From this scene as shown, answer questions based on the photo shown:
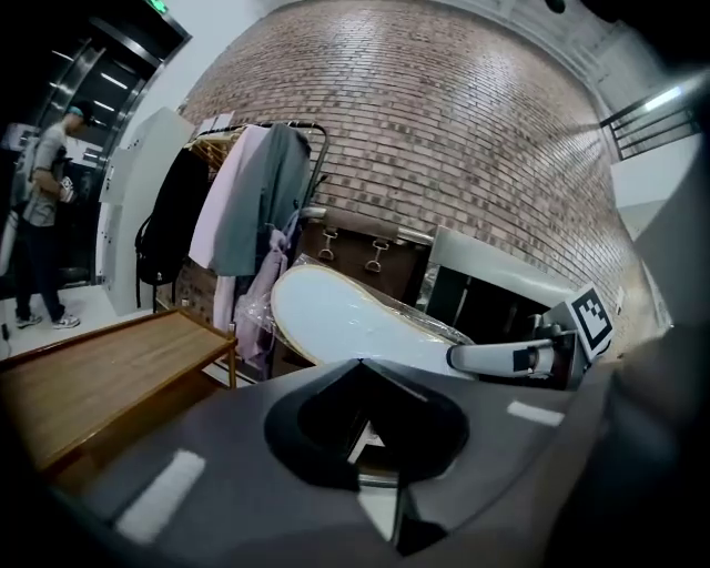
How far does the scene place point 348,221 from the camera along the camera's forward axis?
1.080ft

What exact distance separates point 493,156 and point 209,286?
2.073m

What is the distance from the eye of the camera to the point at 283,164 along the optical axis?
51.0 centimetres

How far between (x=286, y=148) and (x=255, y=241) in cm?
37.3

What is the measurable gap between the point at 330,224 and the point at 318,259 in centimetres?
8.3

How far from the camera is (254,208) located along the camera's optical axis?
0.415 meters

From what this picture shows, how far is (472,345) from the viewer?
0.133m

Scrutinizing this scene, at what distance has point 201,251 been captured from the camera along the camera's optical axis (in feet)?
1.370

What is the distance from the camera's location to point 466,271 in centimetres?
32.0

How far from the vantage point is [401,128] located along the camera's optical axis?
761 mm

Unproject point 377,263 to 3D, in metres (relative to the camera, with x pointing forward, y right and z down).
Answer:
(0.345, 0.046, -0.035)

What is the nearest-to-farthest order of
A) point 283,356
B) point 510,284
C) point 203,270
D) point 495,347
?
point 495,347, point 510,284, point 283,356, point 203,270

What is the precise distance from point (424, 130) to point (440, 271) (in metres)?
0.990

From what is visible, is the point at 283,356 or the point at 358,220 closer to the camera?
the point at 358,220

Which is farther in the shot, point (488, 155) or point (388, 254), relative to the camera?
point (488, 155)

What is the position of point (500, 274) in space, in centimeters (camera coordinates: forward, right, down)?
(31.3, 33.1, -1.3)

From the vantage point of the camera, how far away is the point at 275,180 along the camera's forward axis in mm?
524

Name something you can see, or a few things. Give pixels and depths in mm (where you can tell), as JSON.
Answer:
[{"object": "person", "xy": [40, 210]}, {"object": "brown trunk", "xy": [362, 257], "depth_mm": 352}, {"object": "slipper", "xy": [355, 324]}]
